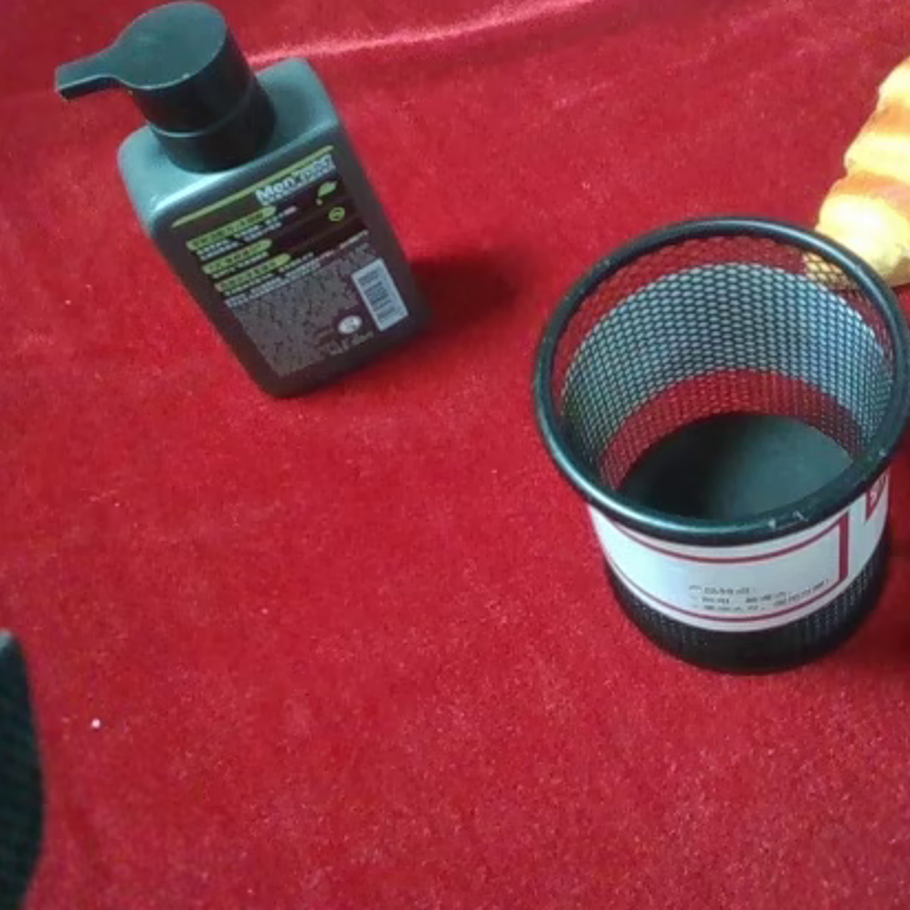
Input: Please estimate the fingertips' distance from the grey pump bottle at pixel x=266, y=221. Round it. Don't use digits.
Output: twelve inches
